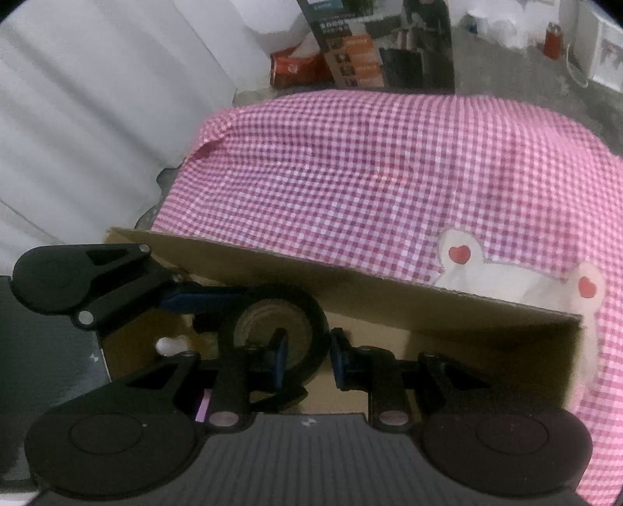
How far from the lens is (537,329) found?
0.312ft

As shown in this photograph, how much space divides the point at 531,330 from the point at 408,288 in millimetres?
64

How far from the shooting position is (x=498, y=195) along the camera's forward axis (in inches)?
7.76

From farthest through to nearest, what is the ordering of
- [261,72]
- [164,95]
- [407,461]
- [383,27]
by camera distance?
[261,72], [164,95], [383,27], [407,461]

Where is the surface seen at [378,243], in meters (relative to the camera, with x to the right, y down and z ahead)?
(0.055, -0.017, 0.230)

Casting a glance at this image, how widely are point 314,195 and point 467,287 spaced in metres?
0.156

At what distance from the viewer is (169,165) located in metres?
1.141

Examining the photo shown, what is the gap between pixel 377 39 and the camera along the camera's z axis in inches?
26.60

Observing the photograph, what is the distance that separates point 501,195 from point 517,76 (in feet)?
3.520

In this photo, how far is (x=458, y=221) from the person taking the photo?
0.691 feet

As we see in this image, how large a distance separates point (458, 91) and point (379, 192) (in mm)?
916

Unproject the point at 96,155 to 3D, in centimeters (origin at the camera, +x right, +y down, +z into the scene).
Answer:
(-80.8, -41.2, 82.2)

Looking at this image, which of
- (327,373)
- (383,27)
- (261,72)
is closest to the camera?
(327,373)

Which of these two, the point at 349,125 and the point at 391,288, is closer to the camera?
the point at 391,288

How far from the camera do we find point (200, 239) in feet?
0.478

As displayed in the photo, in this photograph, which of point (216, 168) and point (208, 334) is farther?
point (216, 168)

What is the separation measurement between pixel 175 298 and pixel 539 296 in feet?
0.792

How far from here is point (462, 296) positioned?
92mm

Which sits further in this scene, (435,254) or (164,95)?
(164,95)

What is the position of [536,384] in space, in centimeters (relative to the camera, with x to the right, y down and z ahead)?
(10.8, 5.7, 9.8)

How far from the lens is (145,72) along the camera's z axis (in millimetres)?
780

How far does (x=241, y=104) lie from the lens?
116.6 centimetres

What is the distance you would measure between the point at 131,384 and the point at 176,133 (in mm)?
1264
